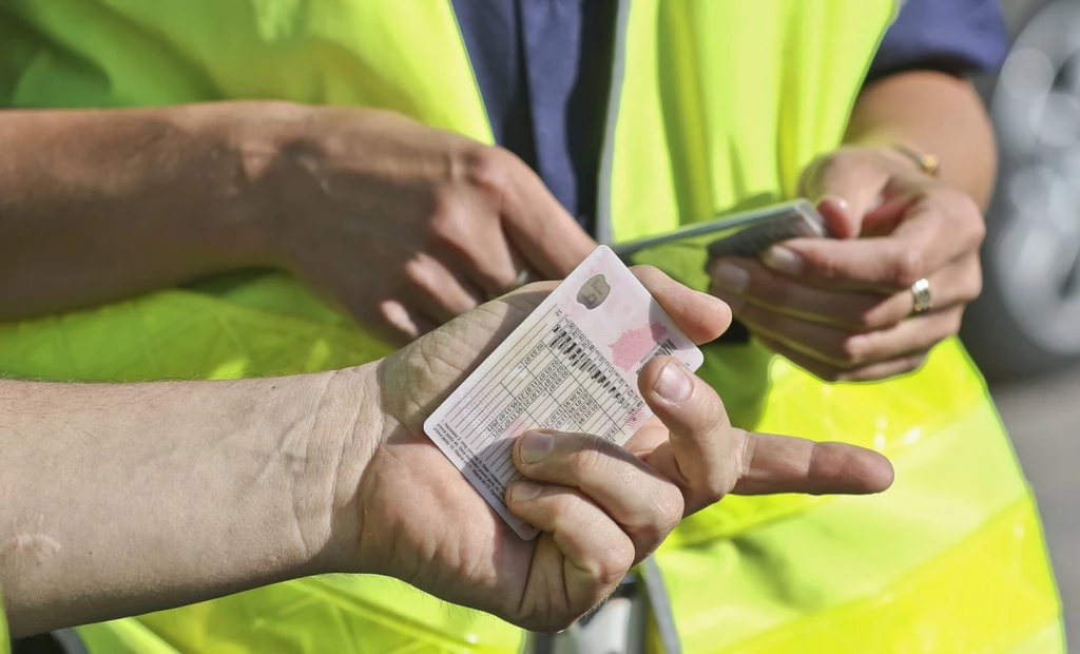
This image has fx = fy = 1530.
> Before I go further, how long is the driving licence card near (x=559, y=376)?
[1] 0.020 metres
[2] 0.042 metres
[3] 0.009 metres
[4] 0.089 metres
[4]
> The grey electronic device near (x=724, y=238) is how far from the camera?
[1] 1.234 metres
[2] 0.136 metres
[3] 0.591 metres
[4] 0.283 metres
[3]
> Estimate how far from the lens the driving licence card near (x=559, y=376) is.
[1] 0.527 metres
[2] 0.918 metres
[1]
